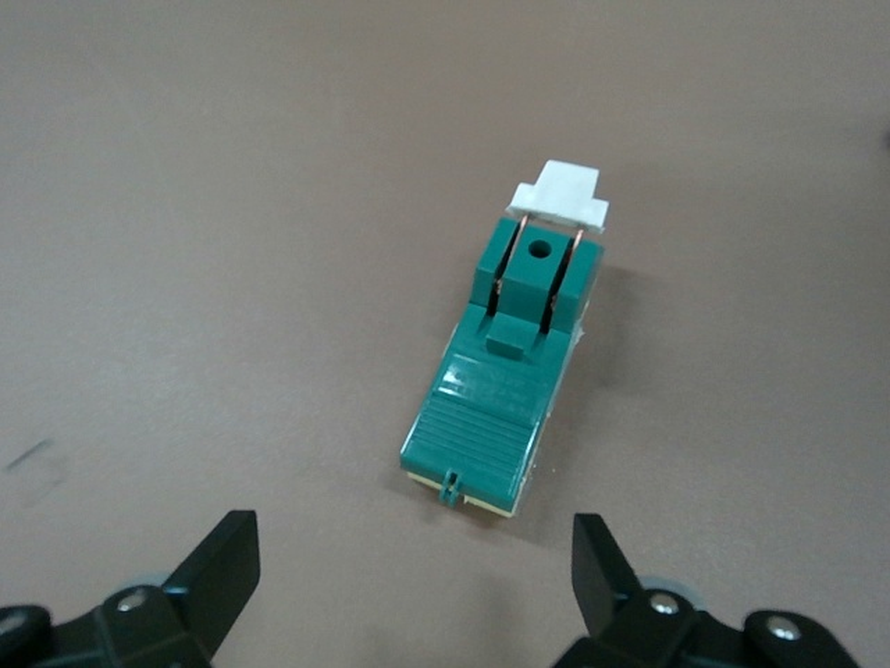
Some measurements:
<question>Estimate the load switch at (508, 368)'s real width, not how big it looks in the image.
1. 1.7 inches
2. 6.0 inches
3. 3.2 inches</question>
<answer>1.</answer>
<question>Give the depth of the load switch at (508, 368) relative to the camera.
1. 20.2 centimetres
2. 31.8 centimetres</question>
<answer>1.</answer>
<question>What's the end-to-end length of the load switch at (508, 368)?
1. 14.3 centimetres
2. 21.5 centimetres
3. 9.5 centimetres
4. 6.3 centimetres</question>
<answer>1.</answer>
